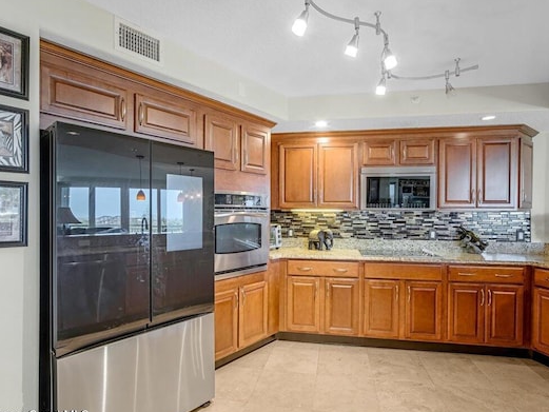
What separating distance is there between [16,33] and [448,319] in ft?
12.4

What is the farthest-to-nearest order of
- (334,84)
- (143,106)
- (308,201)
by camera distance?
(308,201) → (334,84) → (143,106)

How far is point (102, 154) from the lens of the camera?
1.85 meters

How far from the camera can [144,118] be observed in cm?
241

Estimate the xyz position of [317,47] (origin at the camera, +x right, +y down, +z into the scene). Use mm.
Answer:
(298, -1082, 2438)

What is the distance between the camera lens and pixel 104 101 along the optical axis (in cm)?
218

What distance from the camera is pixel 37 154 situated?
178 centimetres

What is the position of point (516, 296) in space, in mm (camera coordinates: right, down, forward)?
(2213, 827, 3174)

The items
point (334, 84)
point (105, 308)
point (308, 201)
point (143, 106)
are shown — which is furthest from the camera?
point (308, 201)

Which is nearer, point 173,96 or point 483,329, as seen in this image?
point 173,96

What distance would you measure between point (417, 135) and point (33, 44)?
130 inches

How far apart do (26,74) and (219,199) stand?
1.54 metres

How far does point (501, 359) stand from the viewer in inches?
125

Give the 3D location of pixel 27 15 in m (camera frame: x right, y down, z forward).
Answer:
(-1.18, -0.92, 1.75)

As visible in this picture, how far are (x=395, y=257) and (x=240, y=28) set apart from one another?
95.3 inches

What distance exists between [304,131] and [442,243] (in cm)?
198

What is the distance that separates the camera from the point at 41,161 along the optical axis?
179 centimetres

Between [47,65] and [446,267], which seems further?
[446,267]

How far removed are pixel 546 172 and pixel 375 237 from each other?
6.22 feet

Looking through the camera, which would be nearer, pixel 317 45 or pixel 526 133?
pixel 317 45

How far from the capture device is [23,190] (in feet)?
5.66

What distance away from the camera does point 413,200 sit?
366 cm

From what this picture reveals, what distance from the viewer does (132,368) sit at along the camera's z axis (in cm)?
197
